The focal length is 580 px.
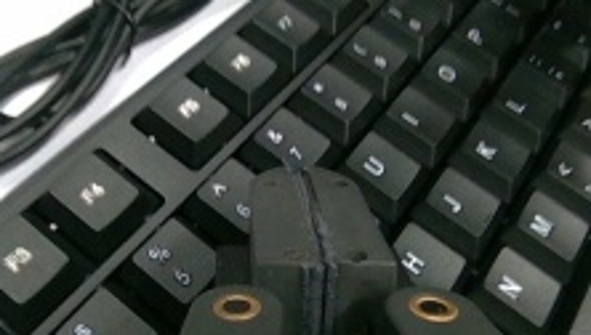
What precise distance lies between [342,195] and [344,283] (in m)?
0.02

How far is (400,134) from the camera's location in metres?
0.14

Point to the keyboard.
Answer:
[483,126]

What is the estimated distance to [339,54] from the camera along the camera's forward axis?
14.9cm

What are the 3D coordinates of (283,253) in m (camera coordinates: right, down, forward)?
(-0.002, 0.012, 0.077)

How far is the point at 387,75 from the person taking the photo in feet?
0.48

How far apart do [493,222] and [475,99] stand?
1.40 inches

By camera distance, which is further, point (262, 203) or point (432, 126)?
point (432, 126)

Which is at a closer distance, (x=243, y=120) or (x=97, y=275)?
(x=97, y=275)

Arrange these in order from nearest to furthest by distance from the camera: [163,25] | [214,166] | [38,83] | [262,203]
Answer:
1. [262,203]
2. [214,166]
3. [38,83]
4. [163,25]

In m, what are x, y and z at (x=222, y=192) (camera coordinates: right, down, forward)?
(-0.015, 0.005, 0.119)

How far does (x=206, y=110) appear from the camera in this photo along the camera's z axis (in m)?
0.13

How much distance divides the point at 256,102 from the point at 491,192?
5.8 centimetres

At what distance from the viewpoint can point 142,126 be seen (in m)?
0.13

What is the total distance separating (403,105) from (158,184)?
0.206ft

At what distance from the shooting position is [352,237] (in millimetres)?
82

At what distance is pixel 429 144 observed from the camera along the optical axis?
13.9 centimetres

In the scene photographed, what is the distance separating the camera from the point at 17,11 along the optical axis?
0.528ft
